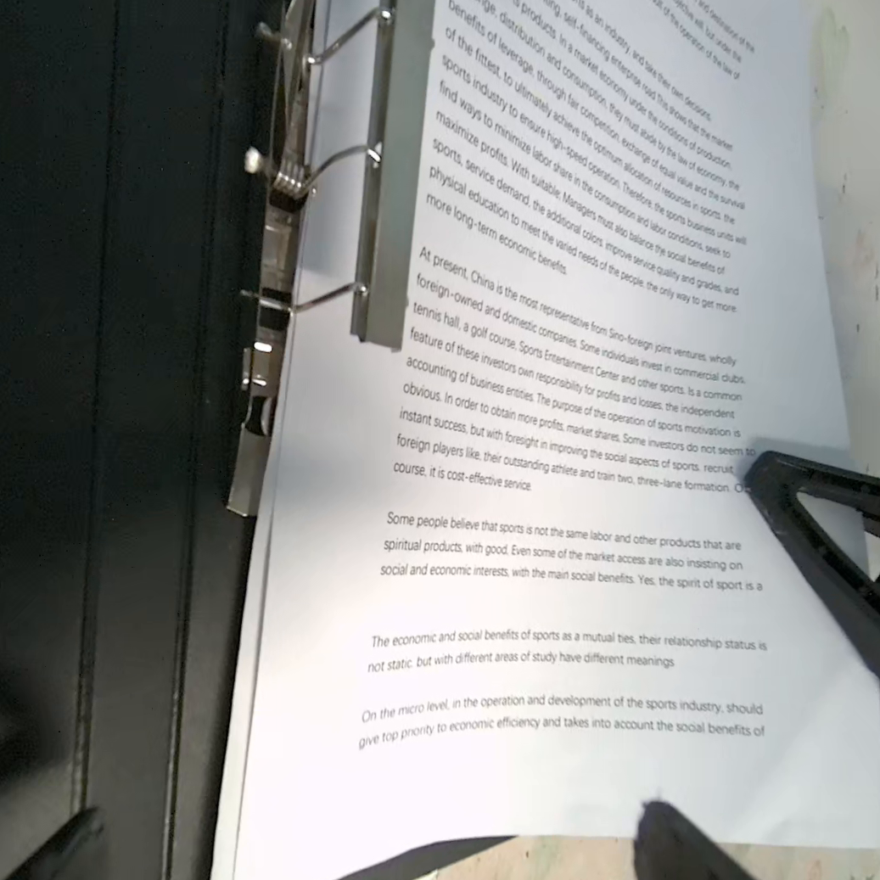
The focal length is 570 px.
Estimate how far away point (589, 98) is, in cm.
17.4
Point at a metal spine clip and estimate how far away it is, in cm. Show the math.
Location: (405, 13)
Endpoints: (263, 228), (411, 242)
Apparent size = sqrt((411 - 263)^2 + (242 - 228)^2) = 149 px
True size: about 3.2 cm
Distance = focal length * true size / apparent size = 570 * 3.2 / 149 = 12.2 cm
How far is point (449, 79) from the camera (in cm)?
14.3
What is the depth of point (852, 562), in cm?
18.5
